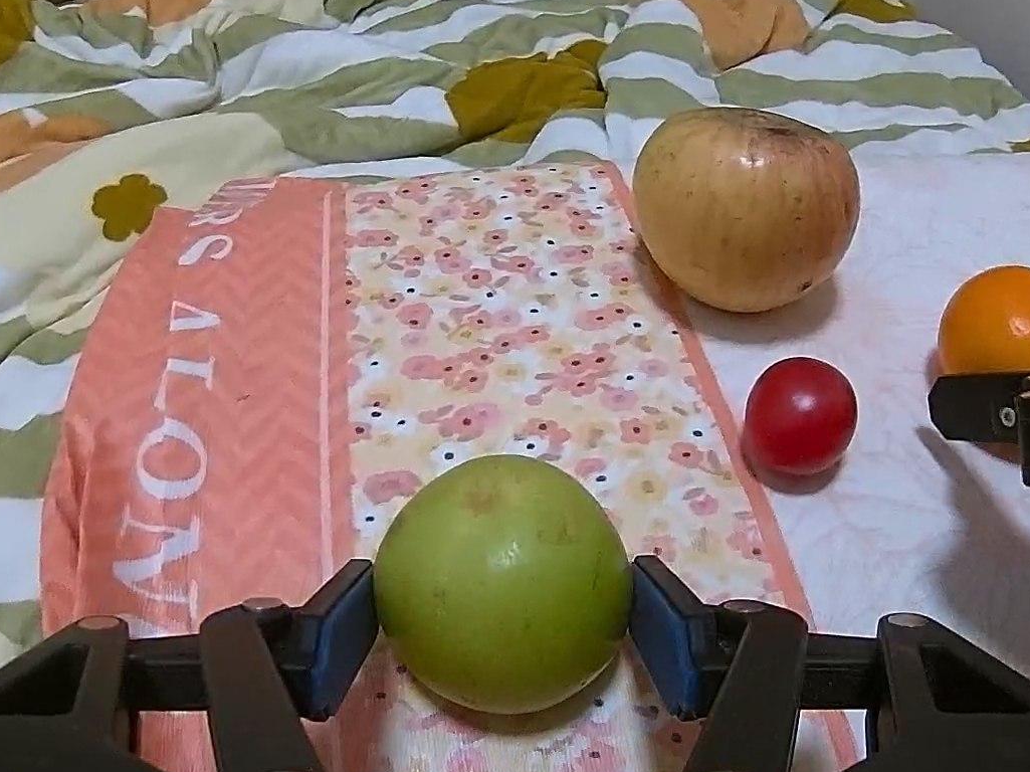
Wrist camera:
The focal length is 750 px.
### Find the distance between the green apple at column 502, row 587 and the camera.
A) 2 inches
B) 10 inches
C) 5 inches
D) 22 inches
C)

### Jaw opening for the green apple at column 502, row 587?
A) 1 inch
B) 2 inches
B)

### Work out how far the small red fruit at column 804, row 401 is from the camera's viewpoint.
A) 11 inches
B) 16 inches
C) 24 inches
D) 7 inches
D)

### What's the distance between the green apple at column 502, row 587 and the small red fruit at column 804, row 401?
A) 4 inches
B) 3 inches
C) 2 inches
A)

